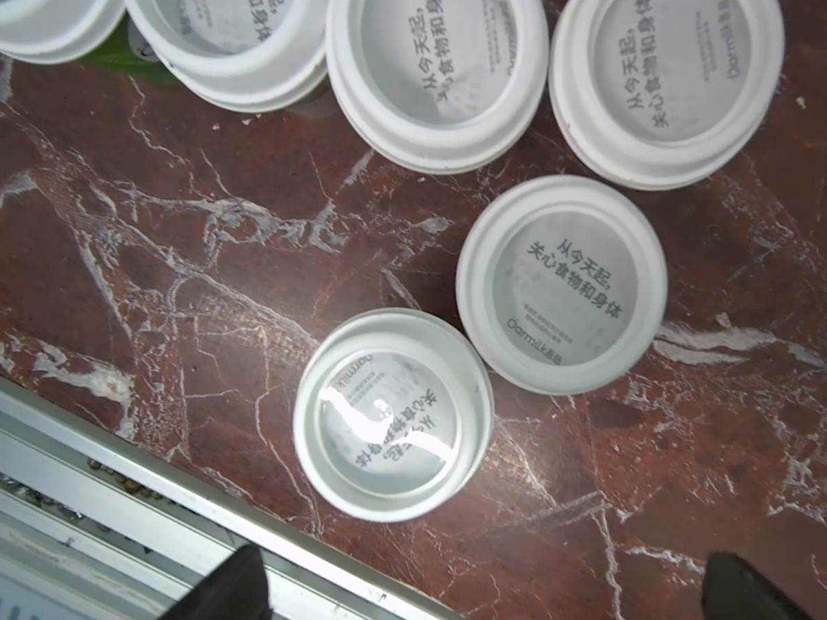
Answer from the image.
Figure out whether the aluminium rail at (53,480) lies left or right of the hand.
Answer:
left
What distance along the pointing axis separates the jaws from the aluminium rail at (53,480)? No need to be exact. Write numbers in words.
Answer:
five inches
